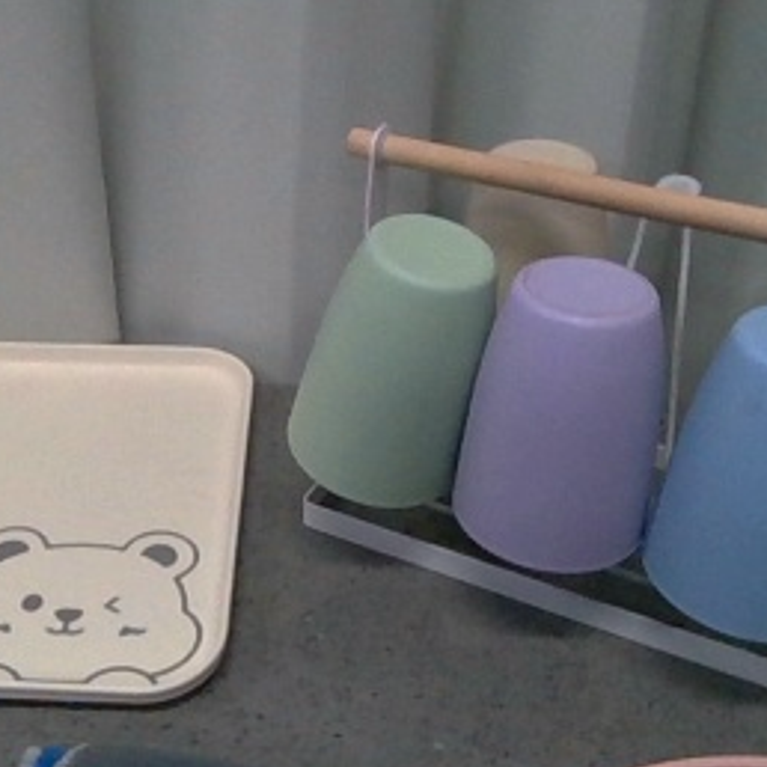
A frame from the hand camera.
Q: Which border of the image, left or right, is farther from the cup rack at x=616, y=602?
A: left
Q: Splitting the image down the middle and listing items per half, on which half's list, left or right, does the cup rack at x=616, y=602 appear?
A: right
